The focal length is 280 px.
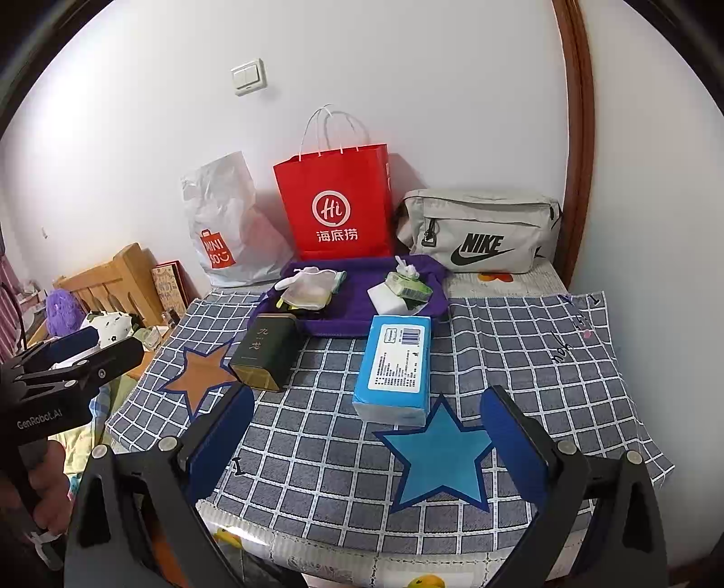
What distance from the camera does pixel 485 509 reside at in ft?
0.767

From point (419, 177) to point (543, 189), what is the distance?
1.096ft

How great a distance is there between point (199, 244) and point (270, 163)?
276mm

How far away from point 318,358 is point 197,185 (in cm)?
44.2

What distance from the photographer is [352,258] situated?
0.638 meters

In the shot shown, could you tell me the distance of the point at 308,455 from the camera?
323 mm

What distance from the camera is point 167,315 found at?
0.822 m

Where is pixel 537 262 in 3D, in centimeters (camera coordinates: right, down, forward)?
(43.2, -11.7, 60.9)

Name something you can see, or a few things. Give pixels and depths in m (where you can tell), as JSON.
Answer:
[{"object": "tissue pack", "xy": [396, 362], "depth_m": 0.359}, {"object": "tray", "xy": [353, 317]}, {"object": "wooden headboard", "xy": [113, 281]}]

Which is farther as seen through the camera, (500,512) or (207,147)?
(207,147)

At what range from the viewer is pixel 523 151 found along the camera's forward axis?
52.7 cm

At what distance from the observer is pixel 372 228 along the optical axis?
0.587 m

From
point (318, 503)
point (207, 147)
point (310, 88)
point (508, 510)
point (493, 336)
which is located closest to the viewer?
point (508, 510)

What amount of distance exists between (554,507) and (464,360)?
1.242 feet

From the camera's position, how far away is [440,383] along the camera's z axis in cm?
38.9

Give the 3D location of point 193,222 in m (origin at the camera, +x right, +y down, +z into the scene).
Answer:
(-0.405, -0.198, 0.536)

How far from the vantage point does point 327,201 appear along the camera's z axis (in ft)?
1.838

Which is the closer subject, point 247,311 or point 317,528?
point 317,528
